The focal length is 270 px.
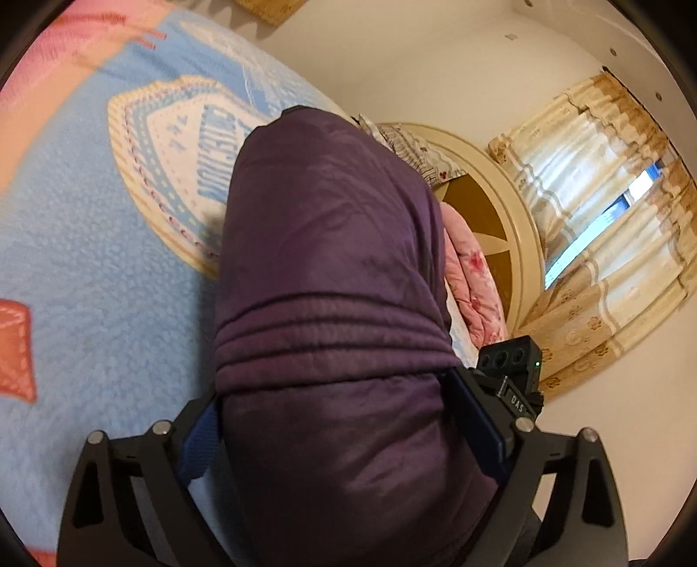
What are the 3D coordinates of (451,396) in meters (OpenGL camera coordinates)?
(0.044, -0.039, -0.095)

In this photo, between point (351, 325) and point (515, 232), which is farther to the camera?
point (515, 232)

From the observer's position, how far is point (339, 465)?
2.61 inches

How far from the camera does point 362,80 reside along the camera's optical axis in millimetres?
1684

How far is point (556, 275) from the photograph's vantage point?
109.2 centimetres

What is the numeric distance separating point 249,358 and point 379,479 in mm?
57

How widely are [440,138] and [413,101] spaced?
0.529m

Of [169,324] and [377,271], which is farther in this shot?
[169,324]

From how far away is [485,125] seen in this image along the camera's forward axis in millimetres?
1309

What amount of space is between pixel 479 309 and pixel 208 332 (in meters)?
0.871

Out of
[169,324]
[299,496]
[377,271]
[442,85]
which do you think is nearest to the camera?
[299,496]

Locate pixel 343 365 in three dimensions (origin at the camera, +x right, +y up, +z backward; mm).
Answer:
(1, -20, -79)

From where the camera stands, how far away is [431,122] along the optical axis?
1512 millimetres

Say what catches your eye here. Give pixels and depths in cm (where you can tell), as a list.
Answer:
- purple padded jacket (331,271): 8.9 cm
- light-blue fleece blanket (87,271)

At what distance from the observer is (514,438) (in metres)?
0.060

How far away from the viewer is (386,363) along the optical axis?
8.4cm

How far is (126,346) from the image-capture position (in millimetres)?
90
